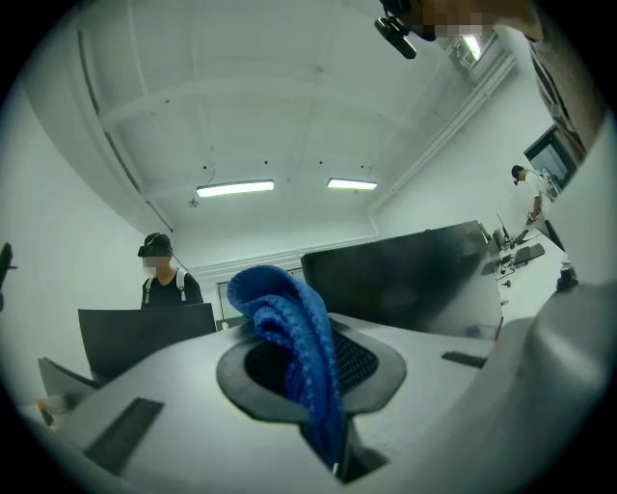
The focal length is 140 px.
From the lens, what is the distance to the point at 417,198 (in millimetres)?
2798

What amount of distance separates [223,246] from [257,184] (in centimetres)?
170.9

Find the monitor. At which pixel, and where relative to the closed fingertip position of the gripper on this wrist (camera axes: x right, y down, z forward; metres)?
(406, 281), offset (0.109, -0.010, 0.040)

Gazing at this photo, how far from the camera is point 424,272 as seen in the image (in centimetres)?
16.3

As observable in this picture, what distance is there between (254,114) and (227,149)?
69.2cm

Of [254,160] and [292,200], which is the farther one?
[292,200]

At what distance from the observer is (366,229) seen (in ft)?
13.224

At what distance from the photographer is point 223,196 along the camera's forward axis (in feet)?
8.691

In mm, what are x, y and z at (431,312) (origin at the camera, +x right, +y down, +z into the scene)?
(164, 89, 147)

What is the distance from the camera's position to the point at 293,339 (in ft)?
0.249

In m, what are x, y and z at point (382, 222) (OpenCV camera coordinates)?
(2.172, -0.636, 3.891)

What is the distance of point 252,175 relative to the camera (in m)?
2.500

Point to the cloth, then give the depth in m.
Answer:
(288, 343), 0.077 m

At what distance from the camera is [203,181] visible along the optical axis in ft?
7.309

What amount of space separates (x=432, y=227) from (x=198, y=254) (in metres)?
5.186

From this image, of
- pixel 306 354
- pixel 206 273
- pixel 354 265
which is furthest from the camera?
pixel 206 273

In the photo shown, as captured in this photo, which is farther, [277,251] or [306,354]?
[277,251]

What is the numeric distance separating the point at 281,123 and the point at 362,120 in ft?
4.535

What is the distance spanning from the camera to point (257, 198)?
3.040 m
